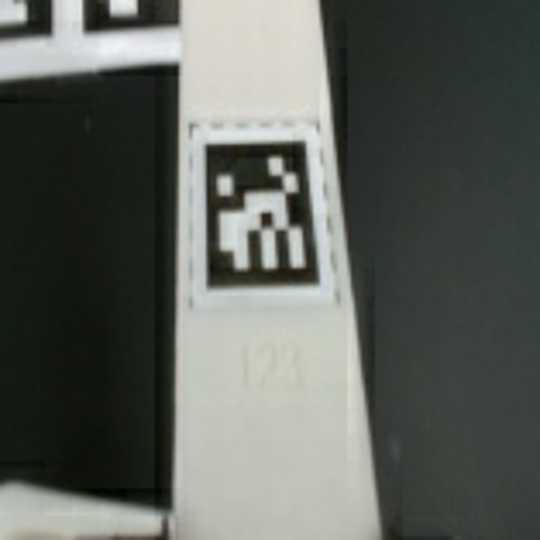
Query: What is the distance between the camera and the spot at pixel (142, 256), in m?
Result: 0.223
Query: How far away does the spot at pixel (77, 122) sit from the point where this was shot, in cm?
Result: 23.2
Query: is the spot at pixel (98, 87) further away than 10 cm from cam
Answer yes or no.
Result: Yes
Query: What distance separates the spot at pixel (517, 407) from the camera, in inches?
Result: 9.1
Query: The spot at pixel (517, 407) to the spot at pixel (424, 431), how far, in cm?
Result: 4.1
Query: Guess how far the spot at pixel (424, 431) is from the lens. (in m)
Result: 0.223
